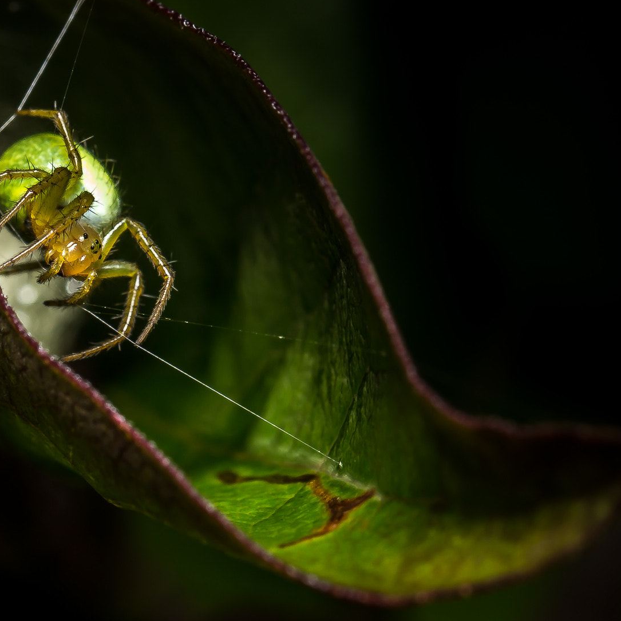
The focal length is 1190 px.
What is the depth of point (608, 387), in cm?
6.6
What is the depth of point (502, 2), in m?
0.060
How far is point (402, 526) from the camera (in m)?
0.039
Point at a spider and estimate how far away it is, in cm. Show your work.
Position in the image: (70, 222)
Opposite edges: (18, 112), (146, 336)
Apparent size = sqrt((146 - 18)**2 + (336 - 112)**2) = 258 px
True size ~ 1.1 cm
Depth = focal length * true size / apparent size = 1190 * 1.1 / 258 = 5.1 cm
